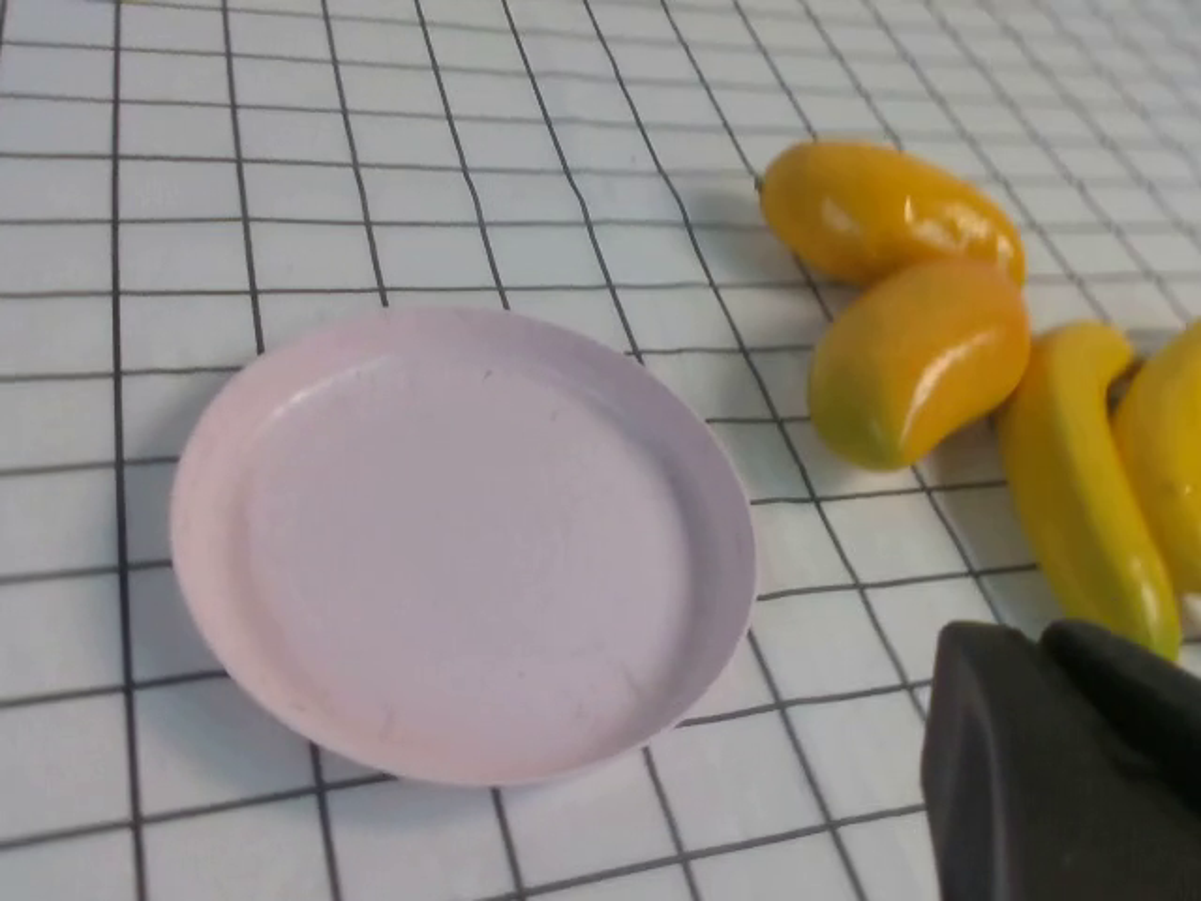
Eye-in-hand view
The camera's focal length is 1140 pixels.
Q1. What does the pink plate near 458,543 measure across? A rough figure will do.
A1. 18 centimetres wide.

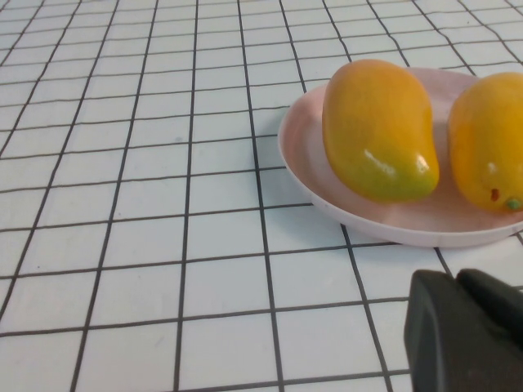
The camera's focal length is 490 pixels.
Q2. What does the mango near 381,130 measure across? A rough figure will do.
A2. 6 centimetres wide.

